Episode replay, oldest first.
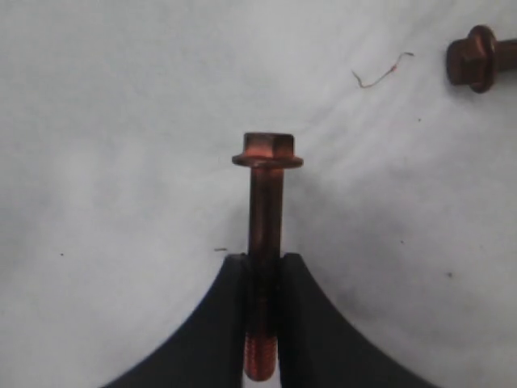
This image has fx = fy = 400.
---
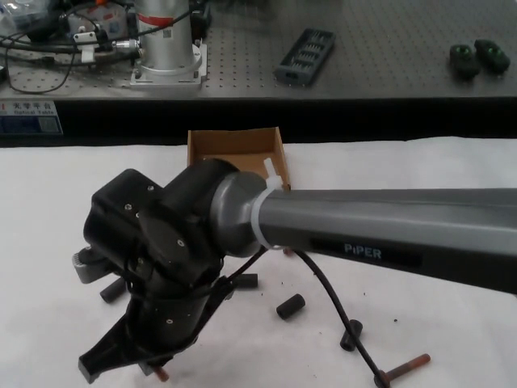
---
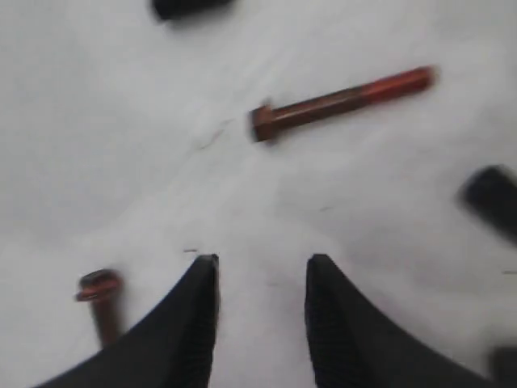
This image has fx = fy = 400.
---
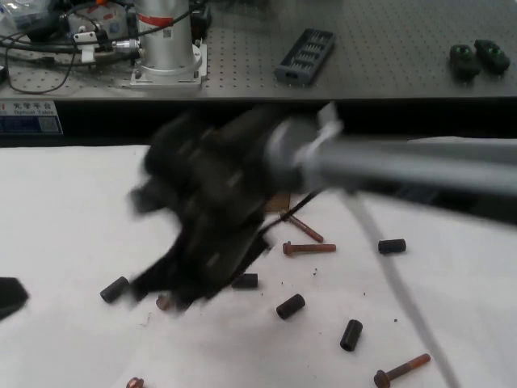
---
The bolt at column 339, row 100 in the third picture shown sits 18.2 cm from the camera.
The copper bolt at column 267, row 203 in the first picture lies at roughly 10.9 cm from the camera.
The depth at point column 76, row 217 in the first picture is 16.2 cm.
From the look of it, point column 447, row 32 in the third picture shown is 18.2 cm from the camera.
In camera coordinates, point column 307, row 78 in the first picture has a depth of 13.8 cm.
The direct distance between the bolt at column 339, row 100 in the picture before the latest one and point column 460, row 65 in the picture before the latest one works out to 5.7 cm.
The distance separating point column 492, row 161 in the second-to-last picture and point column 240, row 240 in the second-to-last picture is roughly 12.6 cm.
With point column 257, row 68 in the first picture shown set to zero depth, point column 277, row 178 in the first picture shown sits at -3.3 cm.
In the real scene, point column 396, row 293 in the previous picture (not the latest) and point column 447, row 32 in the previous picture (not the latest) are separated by 12.5 cm, point to point.
